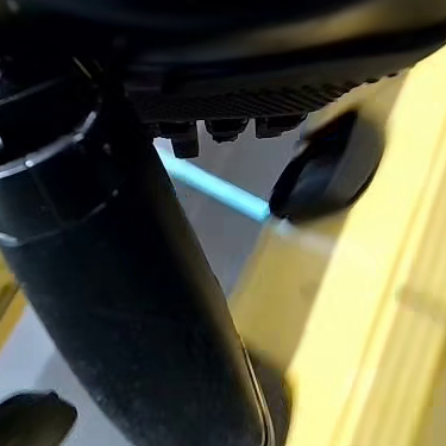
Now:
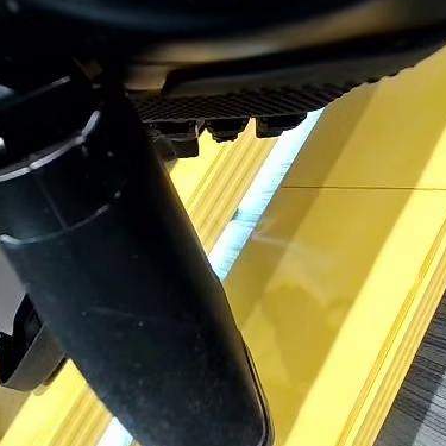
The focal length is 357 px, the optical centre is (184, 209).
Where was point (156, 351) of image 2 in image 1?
on the gripper
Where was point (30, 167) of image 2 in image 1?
on the gripper
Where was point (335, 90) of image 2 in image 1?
on the gripper
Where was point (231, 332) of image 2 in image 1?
on the gripper
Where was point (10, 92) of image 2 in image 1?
on the gripper
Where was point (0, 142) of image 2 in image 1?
on the gripper
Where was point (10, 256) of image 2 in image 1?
on the gripper
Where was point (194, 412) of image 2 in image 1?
on the gripper
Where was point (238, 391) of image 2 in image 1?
on the gripper
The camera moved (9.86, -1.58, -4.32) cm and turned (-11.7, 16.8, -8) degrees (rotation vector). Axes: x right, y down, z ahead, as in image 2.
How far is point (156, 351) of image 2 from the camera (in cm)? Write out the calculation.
Same point in image 1: it moves with the camera, so can't triangulate
Depth ≈ 6.3 cm
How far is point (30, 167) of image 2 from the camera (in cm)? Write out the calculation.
Same point in image 1: it moves with the camera, so can't triangulate
Depth ≈ 5.2 cm
